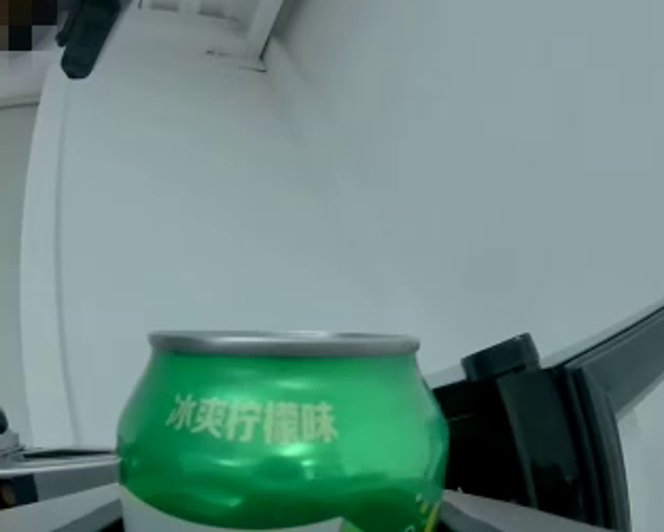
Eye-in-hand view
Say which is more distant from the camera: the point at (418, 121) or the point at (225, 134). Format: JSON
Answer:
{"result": "point at (225, 134)"}
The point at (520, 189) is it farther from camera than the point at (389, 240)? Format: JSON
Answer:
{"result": false}
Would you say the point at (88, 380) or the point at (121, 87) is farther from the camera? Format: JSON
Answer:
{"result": "point at (121, 87)"}
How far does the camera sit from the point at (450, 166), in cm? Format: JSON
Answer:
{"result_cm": 94.0}
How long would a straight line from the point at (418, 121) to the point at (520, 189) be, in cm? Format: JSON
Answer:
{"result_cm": 39.4}
